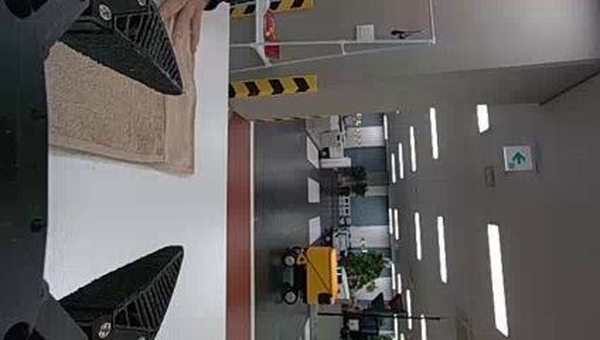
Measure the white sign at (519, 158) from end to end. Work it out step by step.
True span ≈ 24.2 cm
Opposite edges: (504, 158), (532, 158)
Span in the image = 532 - 504 = 28 px
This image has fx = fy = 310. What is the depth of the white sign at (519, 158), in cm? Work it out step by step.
Depth = focal length × true span / span in the image = 310 × 24.2 / 28 = 267.9 cm
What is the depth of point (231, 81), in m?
2.33
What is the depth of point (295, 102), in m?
2.58
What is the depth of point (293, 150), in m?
5.54
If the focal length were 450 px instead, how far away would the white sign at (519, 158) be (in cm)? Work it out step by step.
Depth = focal length × true span / span in the image = 450 × 24.2 / 28 = 388.9 cm
